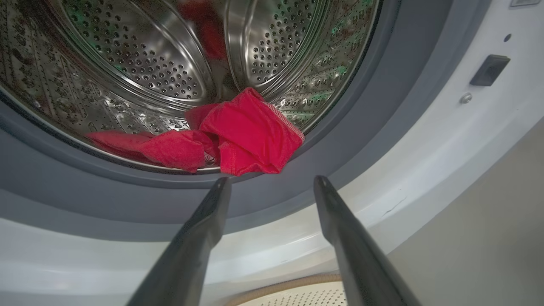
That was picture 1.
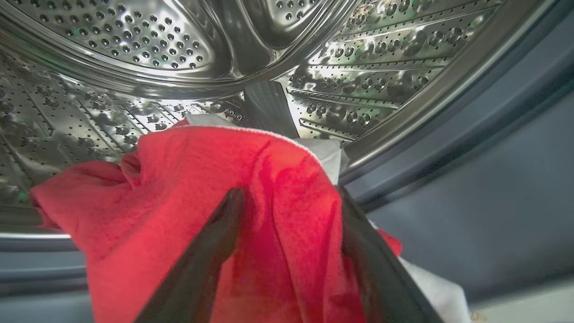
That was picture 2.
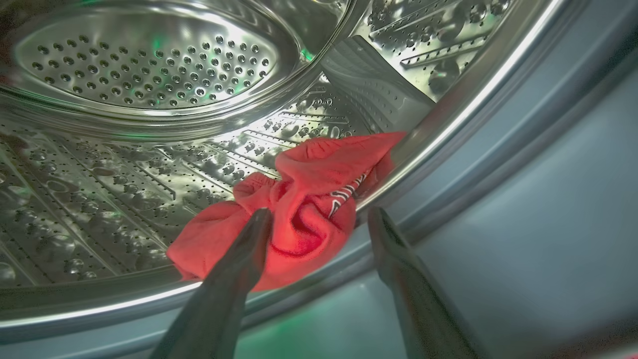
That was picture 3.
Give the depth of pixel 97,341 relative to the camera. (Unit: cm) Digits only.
13
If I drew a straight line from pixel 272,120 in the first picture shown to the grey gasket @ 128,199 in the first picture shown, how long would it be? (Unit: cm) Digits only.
16
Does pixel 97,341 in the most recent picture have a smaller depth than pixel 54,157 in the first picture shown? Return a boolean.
True
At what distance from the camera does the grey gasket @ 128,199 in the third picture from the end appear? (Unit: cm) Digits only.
20
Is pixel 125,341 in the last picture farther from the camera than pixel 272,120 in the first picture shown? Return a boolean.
False
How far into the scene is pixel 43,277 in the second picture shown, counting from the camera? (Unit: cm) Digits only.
13
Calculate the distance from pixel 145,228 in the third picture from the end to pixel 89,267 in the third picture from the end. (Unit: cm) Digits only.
9
